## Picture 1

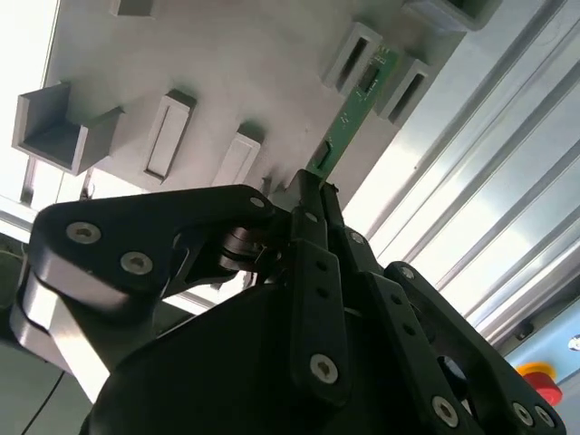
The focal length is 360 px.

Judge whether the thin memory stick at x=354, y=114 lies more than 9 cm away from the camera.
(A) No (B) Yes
B
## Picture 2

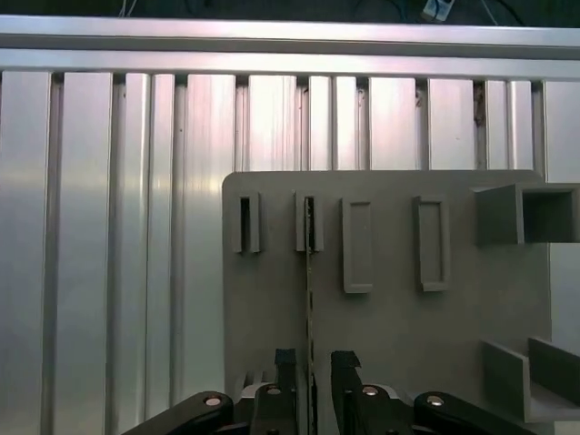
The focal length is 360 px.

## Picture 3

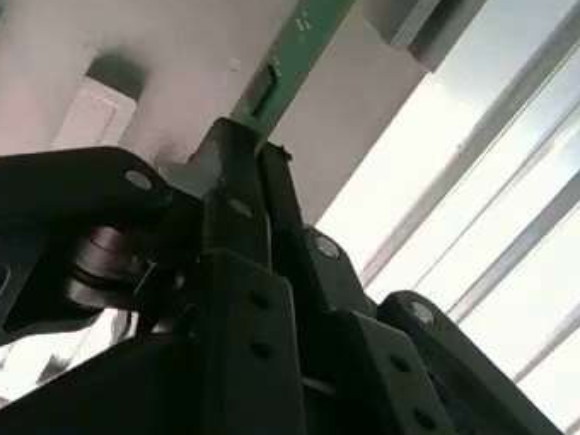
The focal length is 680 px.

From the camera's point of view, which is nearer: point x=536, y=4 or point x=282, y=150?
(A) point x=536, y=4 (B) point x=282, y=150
B
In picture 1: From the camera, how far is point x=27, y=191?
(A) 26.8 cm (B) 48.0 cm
A
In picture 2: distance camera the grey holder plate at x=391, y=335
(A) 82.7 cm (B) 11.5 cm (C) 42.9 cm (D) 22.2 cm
D
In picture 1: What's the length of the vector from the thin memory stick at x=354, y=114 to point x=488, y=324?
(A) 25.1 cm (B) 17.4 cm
A
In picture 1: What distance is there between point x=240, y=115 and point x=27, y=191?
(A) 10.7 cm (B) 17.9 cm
B
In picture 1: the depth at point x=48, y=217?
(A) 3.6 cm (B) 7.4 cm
B
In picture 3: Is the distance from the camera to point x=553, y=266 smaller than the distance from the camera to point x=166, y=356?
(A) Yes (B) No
B
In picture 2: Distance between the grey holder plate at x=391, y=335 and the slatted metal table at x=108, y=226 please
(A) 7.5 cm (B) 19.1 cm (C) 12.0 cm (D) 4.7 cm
B
